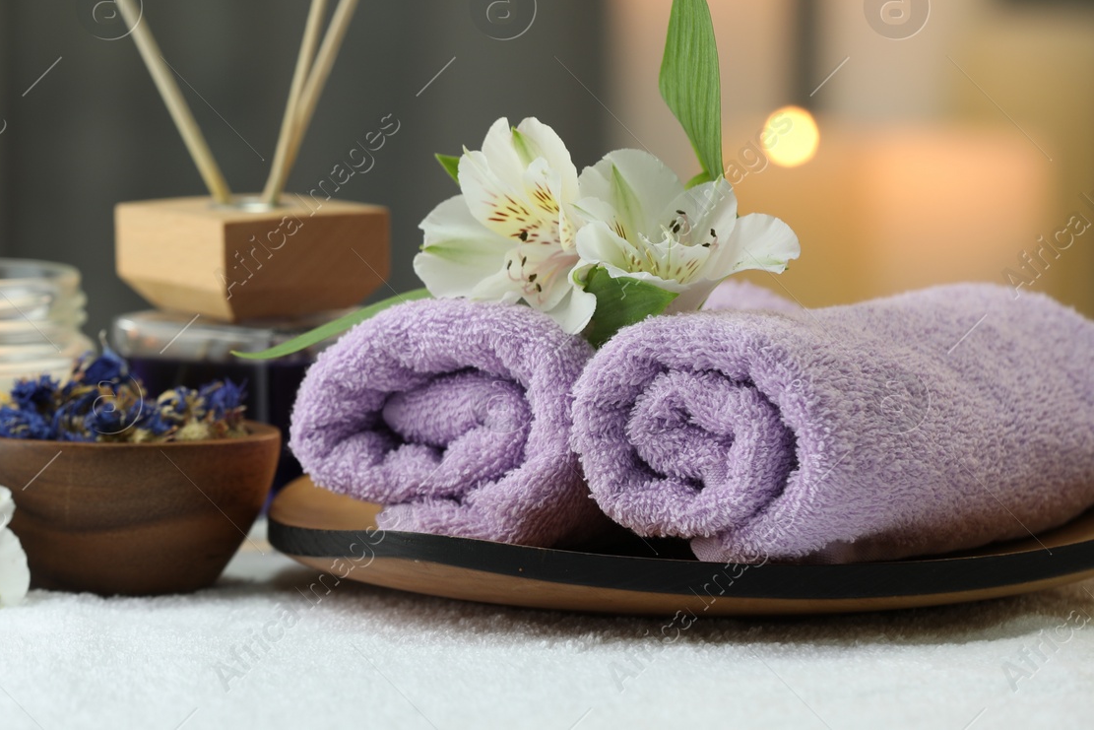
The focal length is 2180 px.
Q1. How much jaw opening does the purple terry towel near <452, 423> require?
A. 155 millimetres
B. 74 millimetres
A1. B

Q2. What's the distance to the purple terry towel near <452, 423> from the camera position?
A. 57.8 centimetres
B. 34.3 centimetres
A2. A

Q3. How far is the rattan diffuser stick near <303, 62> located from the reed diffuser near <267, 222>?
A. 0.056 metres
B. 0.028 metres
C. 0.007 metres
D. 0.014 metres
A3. A

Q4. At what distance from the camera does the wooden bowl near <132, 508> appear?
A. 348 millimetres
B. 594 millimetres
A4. B

